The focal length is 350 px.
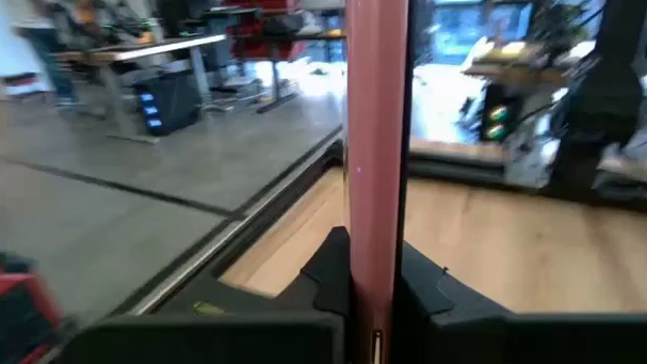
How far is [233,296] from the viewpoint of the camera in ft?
1.091

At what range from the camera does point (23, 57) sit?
12.512 ft

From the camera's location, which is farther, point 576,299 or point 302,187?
point 302,187

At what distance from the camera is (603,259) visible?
35.6 centimetres

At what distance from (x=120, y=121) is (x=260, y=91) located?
5.327 ft

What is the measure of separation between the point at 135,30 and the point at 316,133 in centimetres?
199.5

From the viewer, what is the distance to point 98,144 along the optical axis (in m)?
3.256

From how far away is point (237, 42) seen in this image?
399.3 cm

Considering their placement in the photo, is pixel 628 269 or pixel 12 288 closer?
pixel 628 269

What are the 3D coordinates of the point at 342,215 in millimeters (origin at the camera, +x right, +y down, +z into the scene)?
(26, 45, 468)

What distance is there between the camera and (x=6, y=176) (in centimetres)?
274.2

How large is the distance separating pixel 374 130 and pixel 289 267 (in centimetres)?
34.2

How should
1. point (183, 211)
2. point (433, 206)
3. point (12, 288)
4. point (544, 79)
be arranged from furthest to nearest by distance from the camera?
1. point (183, 211)
2. point (544, 79)
3. point (12, 288)
4. point (433, 206)

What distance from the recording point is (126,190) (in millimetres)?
2391

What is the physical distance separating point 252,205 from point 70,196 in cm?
132.1

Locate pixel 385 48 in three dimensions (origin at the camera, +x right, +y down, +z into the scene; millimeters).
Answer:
(11, -23, 61)

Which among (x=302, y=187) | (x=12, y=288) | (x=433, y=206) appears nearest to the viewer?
(x=433, y=206)

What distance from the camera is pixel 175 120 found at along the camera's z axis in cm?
342.7

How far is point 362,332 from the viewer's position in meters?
0.074

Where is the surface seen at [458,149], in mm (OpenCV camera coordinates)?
(236, -56, 594)

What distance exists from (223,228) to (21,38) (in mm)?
3706

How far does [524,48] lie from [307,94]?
2792 millimetres
